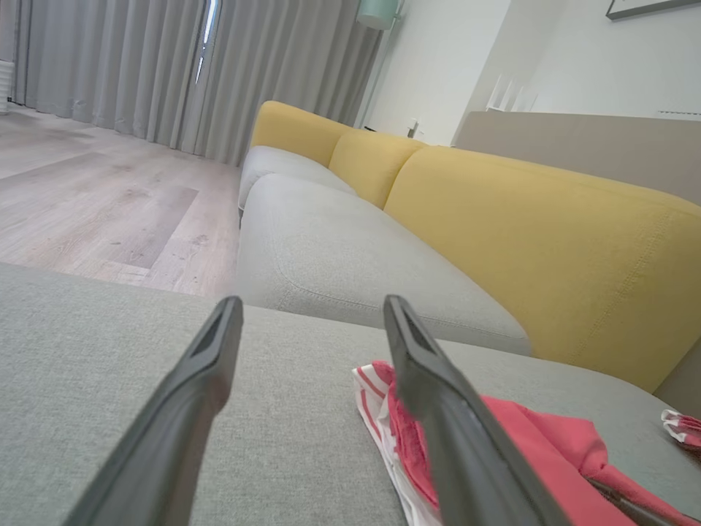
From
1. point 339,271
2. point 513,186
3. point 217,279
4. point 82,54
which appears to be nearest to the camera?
point 339,271

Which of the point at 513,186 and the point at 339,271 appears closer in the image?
the point at 339,271

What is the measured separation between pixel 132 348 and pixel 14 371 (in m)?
0.07

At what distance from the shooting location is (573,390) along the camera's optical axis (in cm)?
46.2

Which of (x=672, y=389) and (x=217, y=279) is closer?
(x=672, y=389)

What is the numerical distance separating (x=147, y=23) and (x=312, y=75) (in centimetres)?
141.8

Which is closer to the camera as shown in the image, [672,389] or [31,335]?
[31,335]

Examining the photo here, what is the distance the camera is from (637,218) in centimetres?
70.4

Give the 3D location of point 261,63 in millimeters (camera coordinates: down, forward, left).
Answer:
(-1756, 3105, 781)

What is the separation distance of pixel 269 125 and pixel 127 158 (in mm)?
1000

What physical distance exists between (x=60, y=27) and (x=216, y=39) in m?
1.24

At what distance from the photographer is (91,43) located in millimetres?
2705

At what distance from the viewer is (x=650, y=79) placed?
4.255 feet

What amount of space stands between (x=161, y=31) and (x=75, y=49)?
0.72 meters

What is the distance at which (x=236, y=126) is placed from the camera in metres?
3.24

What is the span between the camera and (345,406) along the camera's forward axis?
0.876 feet

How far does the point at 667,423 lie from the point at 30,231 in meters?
1.52

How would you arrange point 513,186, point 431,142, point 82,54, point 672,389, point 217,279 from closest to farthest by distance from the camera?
point 672,389, point 513,186, point 217,279, point 431,142, point 82,54

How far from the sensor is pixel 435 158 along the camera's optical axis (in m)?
1.43

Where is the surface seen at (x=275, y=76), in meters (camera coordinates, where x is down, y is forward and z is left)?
(-1.666, 3.172, 0.671)

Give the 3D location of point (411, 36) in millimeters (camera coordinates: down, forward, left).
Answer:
(-1638, 2679, -434)

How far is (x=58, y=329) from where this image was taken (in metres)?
0.23

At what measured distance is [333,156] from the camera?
2.65 m
